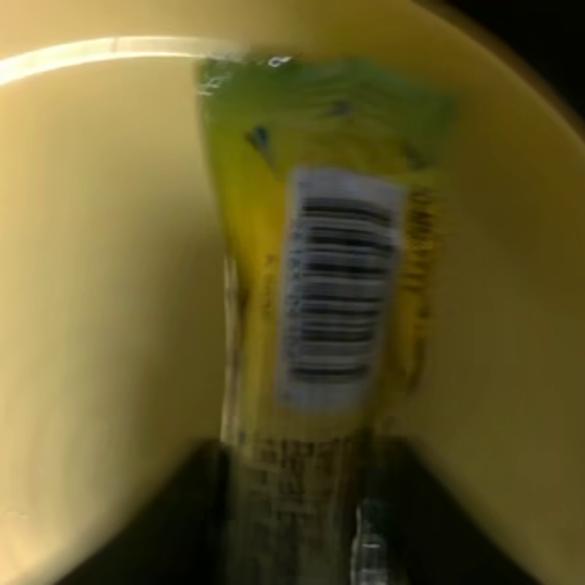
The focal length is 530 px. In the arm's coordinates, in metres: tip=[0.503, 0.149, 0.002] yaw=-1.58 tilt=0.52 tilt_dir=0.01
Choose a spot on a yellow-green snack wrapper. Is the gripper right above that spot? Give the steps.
Yellow-green snack wrapper: pixel (325, 129)
Spot straight below the gripper: (296, 483)
Error right in the image ~ 0.004 m
Error up in the image ~ 0.058 m
Image right, in the arm's axes = (cos(yaw), sin(yaw)) = (cos(-1.58), sin(-1.58)) = (-0.009, -1.000)
Image up, in the arm's axes = (-sin(yaw), cos(yaw)) = (1.000, -0.009)
Move = error right * image right + error up * image up = 0.004 * (-0.009, -1.000) + 0.058 * (1.000, -0.009) = (0.058, -0.005) m
New position = tip + move = (0.503, 0.149) + (0.058, -0.005) = (0.561, 0.144) m
Distance to move = sqrt(0.058**2 + (-0.005)**2) = 0.058 m
Lined up (within 0.02 m)? 0.058 >= 0.02, so no
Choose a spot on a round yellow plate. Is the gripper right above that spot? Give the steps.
Round yellow plate: pixel (4, 252)
Spot straight below the gripper: (296, 483)
Error right in the image ~ -0.054 m
Error up in the image ~ 0.042 m
Image right, in the arm's axes = (cos(yaw), sin(yaw)) = (cos(-1.58), sin(-1.58)) = (-0.009, -1.000)
Image up, in the arm's axes = (-sin(yaw), cos(yaw)) = (1.000, -0.009)
Move = error right * image right + error up * image up = -0.054 * (-0.009, -1.000) + 0.042 * (1.000, -0.009) = (0.042, 0.054) m
New position = tip + move = (0.503, 0.149) + (0.042, 0.054) = (0.545, 0.203) m
Distance to move = sqrt(0.042**2 + 0.054**2) = 0.068 m
Lined up (within 0.02 m)? 0.068 >= 0.02, so no
